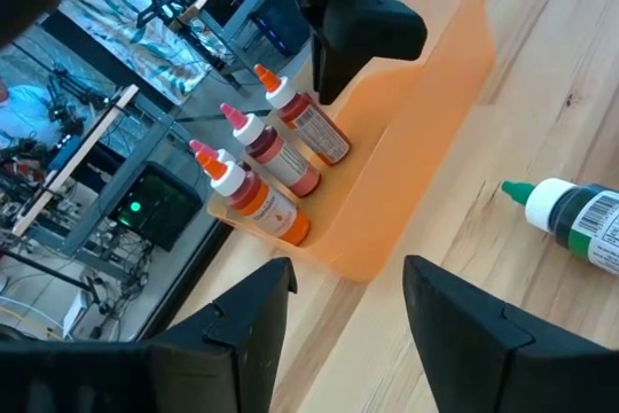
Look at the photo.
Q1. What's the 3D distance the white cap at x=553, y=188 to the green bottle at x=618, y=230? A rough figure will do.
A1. 38 millimetres

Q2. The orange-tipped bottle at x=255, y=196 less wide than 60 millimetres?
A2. yes

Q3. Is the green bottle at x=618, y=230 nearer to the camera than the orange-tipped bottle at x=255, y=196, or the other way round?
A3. the green bottle

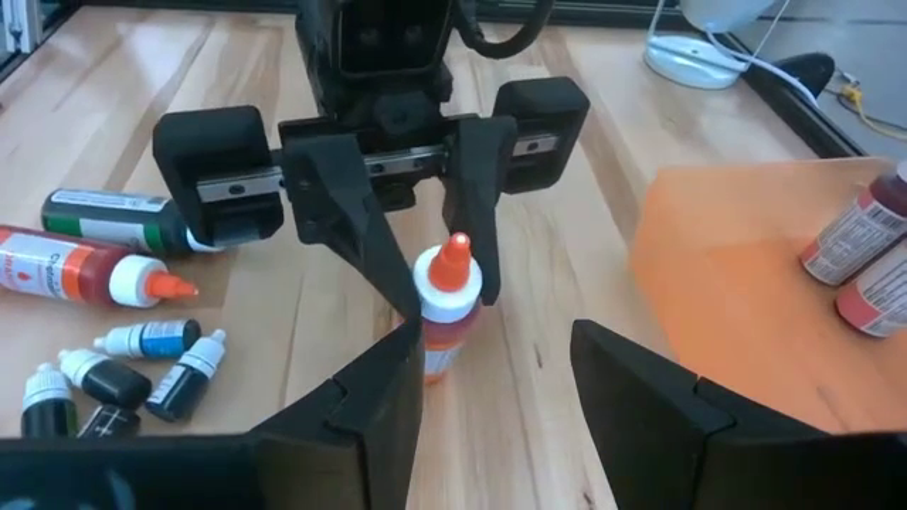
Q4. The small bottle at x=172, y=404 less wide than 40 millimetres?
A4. yes

